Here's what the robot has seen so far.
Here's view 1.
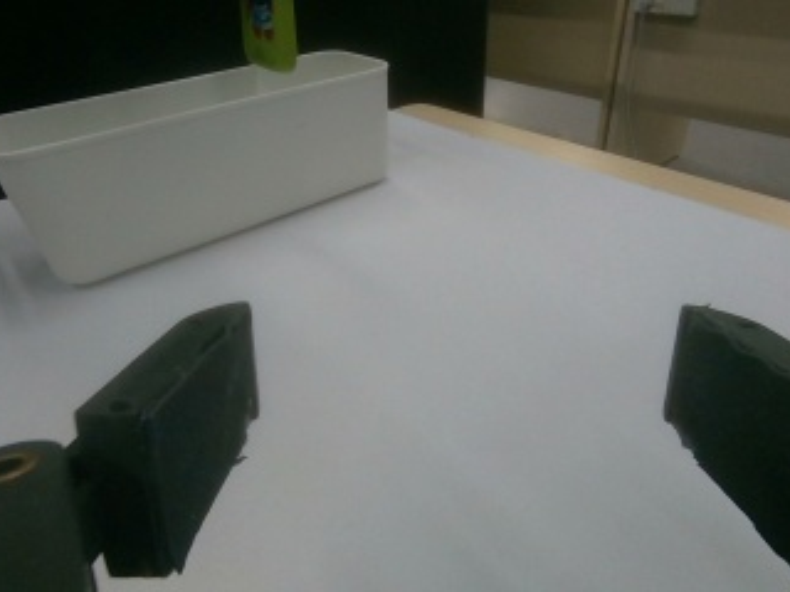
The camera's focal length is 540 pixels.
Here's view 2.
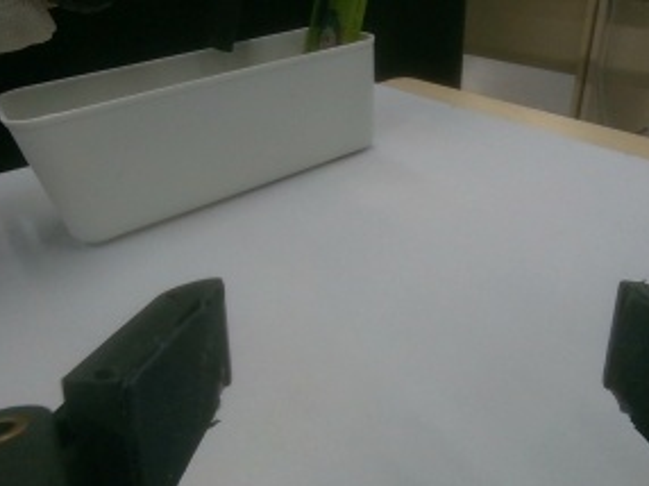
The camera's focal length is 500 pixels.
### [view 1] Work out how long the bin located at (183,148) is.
10.1 inches

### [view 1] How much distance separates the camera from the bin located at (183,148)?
13.6 inches

